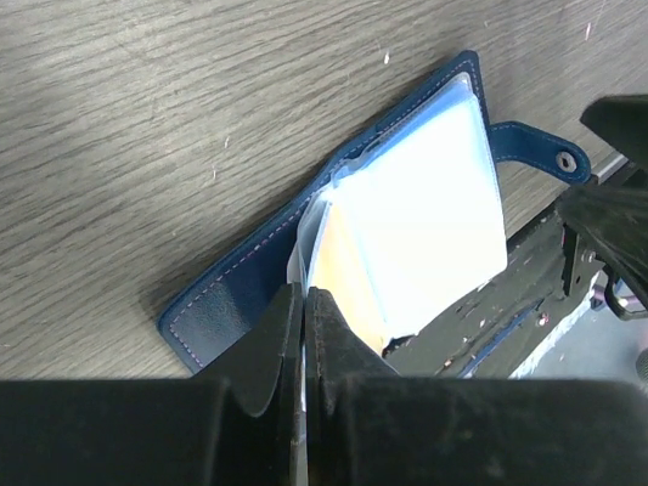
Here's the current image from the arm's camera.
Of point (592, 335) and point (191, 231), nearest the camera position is point (191, 231).
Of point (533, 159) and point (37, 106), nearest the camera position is point (37, 106).
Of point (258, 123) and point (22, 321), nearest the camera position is point (22, 321).
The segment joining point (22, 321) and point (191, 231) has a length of 5.0 centimeters.
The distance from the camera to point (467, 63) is 21.0 centimeters.
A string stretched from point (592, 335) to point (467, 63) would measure 35.8 centimeters.
